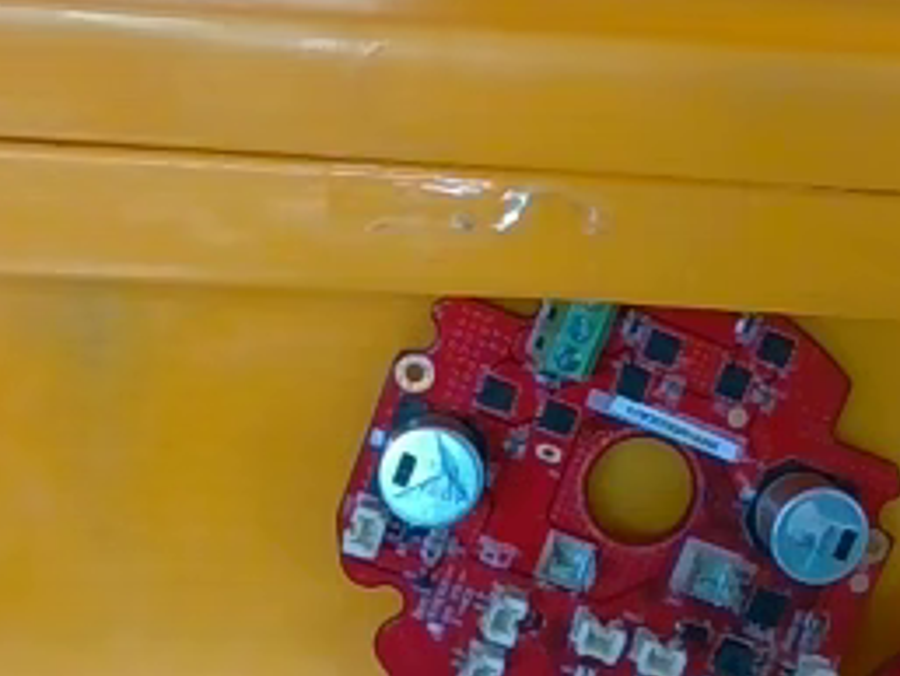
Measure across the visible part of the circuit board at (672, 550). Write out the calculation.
True size ≈ 9.3 cm
Edge pixels: (339, 528), (881, 564)
Apparent size = √((881 - 339)² + (564 - 528)²) = 543 px
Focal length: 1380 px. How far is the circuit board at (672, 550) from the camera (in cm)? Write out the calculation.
Depth = focal length × true size / apparent size = 1380 × 9.3 / 543 = 23.6 cm
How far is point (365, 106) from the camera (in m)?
0.15
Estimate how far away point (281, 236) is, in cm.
15.8
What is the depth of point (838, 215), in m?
0.16
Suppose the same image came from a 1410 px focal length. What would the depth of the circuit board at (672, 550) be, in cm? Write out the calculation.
Depth = focal length × true size / apparent size = 1410 × 9.3 / 543 = 24.1 cm
